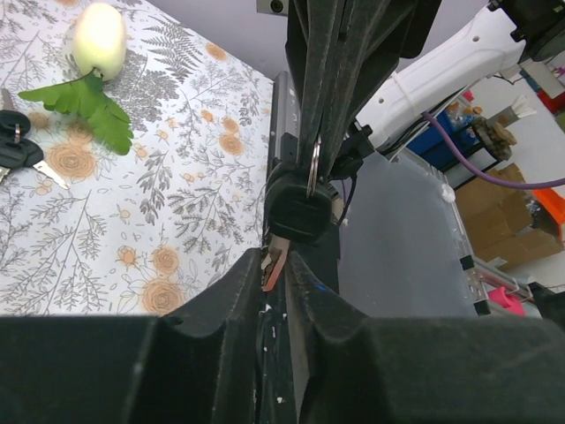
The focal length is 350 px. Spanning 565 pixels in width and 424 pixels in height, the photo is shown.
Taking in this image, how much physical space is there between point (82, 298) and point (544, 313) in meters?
0.994

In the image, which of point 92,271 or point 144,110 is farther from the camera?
point 144,110

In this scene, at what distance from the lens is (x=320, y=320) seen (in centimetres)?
7.5

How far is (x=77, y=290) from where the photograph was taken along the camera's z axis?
301mm

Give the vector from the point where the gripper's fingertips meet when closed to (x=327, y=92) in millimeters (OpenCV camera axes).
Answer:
(18, -56, -42)

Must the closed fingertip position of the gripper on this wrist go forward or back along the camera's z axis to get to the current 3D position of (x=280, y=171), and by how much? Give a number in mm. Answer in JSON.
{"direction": "back", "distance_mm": 31}

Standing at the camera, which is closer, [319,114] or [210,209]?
[319,114]

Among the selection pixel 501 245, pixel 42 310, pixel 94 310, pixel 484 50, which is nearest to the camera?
pixel 42 310

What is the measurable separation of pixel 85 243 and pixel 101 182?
0.242 ft

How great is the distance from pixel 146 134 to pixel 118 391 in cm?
44.5

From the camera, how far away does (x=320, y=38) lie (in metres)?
0.104

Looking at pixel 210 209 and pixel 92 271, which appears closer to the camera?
pixel 92 271

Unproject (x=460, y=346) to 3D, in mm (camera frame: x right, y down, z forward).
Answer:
(17, 12, 32)

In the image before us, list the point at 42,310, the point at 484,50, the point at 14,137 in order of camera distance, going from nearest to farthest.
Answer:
1. the point at 42,310
2. the point at 14,137
3. the point at 484,50

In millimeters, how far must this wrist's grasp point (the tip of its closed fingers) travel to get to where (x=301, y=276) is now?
42

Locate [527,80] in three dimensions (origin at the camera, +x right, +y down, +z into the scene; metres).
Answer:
(1.680, -0.895, 2.281)

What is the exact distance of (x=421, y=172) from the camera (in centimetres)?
90.1

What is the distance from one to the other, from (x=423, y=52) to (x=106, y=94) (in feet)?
1.897

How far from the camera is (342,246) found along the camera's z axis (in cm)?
55.3

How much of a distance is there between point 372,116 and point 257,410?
0.362 metres

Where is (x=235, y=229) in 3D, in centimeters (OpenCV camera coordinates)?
(-5.1, 1.8, 43.9)

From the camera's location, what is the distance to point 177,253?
37.4 centimetres

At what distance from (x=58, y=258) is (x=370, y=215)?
0.507 metres

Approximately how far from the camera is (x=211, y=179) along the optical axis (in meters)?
0.458

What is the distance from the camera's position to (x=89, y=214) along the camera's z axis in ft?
1.116

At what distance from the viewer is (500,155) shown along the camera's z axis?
218.2 centimetres

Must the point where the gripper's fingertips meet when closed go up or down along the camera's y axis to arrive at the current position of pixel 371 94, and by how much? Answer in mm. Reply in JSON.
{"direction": "up", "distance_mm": 67}
